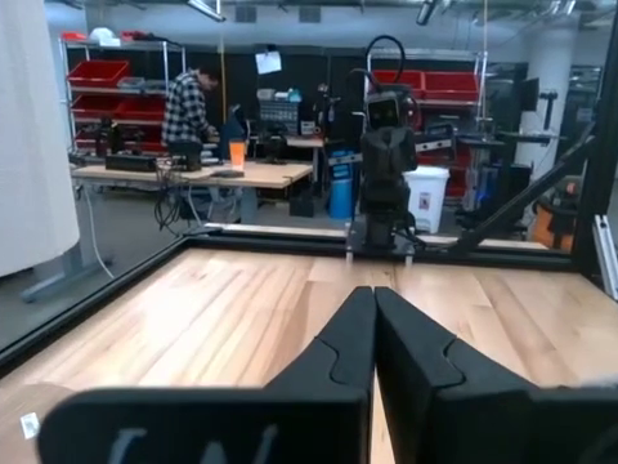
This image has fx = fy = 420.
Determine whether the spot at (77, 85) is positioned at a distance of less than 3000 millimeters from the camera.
No.
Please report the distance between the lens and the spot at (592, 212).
Approximately 66.5 centimeters.
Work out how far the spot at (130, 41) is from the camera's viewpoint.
Approximately 450.3 centimeters.
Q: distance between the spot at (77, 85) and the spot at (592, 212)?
Approximately 501.3 centimeters.
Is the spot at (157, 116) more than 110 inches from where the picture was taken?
Yes.
